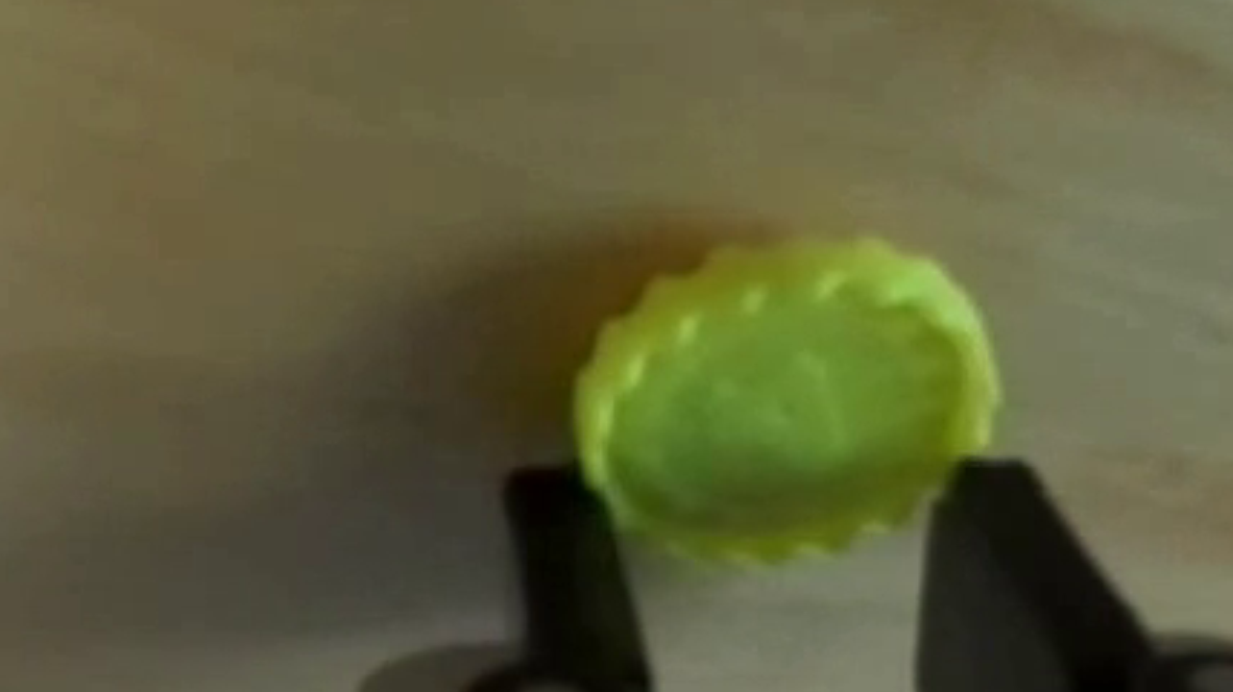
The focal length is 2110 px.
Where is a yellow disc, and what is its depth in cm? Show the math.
Position in the image: (787, 410)
Opposite edges: (575, 437), (995, 360)
Apparent size = sqrt((995 - 575)^2 + (437 - 360)^2) = 427 px
Actual size ≈ 3.3 cm
Depth = focal length * actual size / apparent size = 2110 * 3.3 / 427 = 16.3 cm
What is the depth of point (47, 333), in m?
0.156
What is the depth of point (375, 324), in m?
0.160
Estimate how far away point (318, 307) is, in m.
0.158
